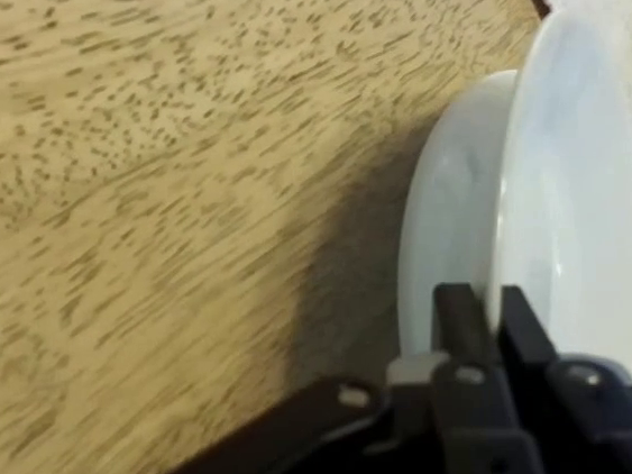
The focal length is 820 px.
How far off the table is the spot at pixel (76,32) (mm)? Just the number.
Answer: 0
